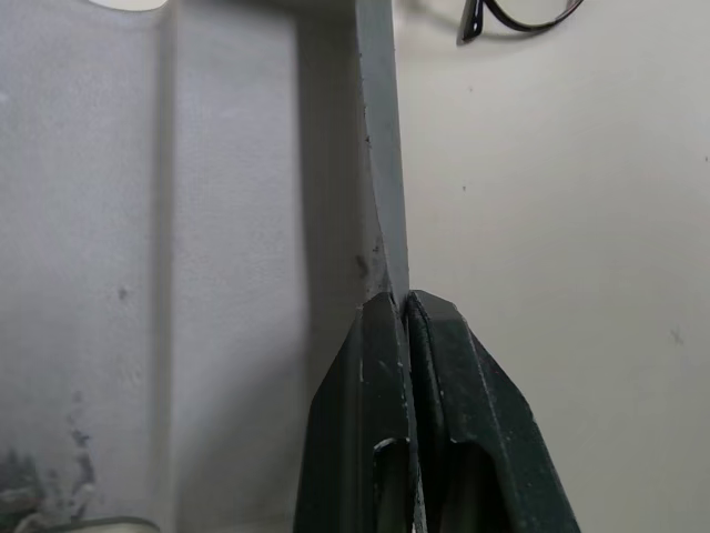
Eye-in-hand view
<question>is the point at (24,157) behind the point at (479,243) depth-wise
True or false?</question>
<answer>false</answer>
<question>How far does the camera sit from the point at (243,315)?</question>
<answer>approximately 10.5 cm</answer>
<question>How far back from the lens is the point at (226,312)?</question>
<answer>approximately 9.9 cm</answer>
